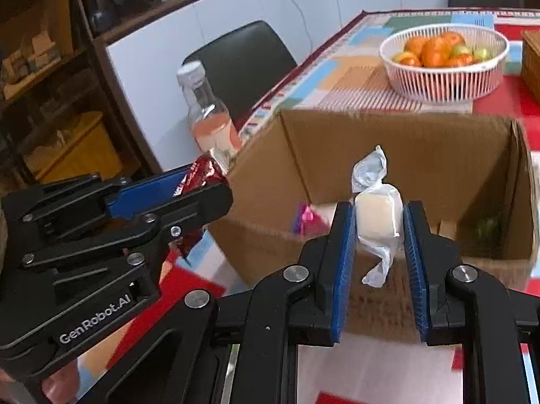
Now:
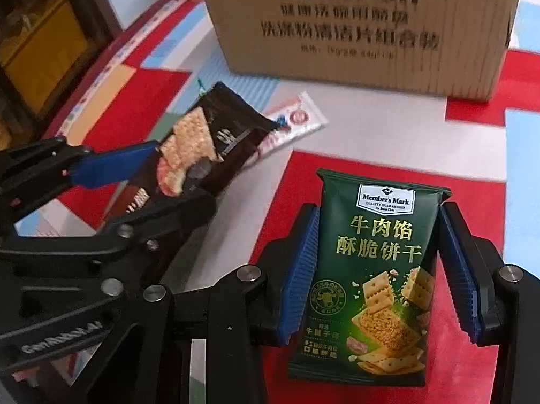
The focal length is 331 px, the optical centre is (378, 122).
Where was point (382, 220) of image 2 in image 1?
out of view
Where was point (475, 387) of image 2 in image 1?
out of view
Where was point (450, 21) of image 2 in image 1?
hidden
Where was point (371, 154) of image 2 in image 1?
[385, 401]
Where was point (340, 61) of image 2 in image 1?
[358, 325]
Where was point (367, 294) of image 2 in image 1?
out of view
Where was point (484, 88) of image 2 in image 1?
hidden
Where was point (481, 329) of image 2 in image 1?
on the gripper
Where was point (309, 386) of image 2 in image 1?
out of view
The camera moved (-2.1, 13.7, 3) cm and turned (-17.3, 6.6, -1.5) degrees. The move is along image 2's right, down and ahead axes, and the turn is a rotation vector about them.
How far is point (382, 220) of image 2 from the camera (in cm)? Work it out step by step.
In image 1: out of view, so can't triangulate
Depth by eye ~ 11.0 cm
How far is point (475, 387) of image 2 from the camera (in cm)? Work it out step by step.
In image 1: out of view, so can't triangulate
Depth by eye ~ 12.6 cm
